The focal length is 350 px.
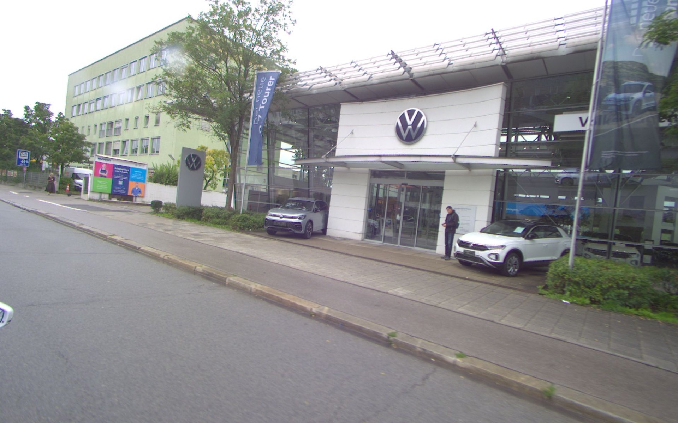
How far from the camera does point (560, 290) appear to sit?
8.07 m

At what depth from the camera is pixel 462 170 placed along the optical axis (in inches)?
507

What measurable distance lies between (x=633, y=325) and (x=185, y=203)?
1937cm

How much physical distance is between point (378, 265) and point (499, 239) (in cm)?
347

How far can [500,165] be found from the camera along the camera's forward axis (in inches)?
454

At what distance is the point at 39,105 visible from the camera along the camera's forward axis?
37.8 metres

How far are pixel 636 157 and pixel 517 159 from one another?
3258mm

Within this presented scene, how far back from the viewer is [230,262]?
841 cm

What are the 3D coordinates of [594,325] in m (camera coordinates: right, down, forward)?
(4.37, 1.73, 5.98)

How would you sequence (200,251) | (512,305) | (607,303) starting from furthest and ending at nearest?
1. (200,251)
2. (607,303)
3. (512,305)

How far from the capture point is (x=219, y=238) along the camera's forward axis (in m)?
12.6

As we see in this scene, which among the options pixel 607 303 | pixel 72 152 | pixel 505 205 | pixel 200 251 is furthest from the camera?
pixel 72 152

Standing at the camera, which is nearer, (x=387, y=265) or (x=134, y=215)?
(x=387, y=265)

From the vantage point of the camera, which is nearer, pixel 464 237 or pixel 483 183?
pixel 464 237

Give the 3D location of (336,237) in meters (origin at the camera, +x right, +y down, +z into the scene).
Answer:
(-0.20, 0.71, 16.04)

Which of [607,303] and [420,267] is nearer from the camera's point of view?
[607,303]

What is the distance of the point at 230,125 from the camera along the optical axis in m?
17.8

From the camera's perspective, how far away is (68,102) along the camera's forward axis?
6054cm

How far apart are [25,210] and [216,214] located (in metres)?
9.31

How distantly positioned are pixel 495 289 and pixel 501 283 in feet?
2.56

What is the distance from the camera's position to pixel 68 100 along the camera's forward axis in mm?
60501

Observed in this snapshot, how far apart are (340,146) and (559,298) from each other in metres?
11.0

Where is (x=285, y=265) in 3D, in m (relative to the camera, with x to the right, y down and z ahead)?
(-1.39, 1.06, 8.72)
